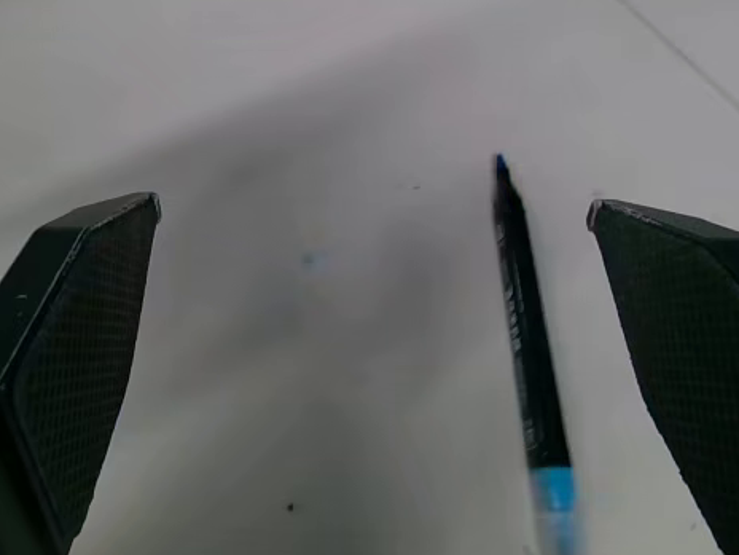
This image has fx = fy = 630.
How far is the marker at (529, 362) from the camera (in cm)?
19.9
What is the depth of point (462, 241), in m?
0.22
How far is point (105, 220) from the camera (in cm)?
8.3
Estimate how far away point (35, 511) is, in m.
0.07
